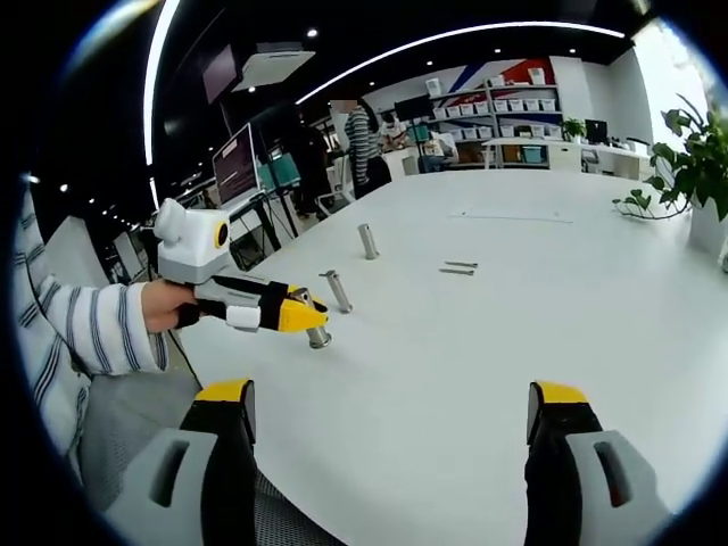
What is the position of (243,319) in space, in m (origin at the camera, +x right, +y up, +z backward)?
(-0.118, -0.035, -0.185)

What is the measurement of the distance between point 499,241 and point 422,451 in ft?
1.162

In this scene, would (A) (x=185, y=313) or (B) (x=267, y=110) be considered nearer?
(A) (x=185, y=313)

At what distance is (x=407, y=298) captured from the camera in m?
0.324

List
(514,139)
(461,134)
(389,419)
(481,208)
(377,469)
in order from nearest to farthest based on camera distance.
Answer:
1. (377,469)
2. (389,419)
3. (481,208)
4. (514,139)
5. (461,134)

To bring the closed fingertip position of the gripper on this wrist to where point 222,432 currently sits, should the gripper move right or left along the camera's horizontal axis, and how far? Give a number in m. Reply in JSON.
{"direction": "left", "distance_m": 0.077}

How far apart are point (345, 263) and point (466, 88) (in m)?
5.618

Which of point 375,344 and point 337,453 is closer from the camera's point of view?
point 337,453

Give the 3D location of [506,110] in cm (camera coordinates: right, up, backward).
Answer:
(255.1, 336.9, -346.3)

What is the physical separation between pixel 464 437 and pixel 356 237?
493 millimetres

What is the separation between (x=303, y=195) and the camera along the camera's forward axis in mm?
2195

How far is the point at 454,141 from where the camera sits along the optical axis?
14.906ft

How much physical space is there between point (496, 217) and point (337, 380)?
45.1cm

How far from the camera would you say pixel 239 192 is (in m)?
0.710

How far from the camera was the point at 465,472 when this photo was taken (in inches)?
4.95

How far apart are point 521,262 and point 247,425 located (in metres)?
0.377

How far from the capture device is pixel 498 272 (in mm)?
315

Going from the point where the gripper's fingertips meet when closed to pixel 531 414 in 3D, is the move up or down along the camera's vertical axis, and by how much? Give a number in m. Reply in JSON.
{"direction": "down", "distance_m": 0.020}

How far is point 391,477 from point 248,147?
0.851m

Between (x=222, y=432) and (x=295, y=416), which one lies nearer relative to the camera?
(x=222, y=432)

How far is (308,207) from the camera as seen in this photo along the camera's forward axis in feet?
7.539

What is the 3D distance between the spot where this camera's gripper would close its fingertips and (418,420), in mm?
83

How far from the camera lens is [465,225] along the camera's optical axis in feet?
1.548

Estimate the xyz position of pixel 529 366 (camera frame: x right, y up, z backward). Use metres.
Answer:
(0.141, -0.083, -0.184)

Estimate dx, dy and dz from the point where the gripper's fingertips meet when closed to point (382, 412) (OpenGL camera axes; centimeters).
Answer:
(-0.1, -5.8, -6.7)

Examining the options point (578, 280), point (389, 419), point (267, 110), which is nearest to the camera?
point (389, 419)

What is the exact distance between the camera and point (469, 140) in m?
4.379
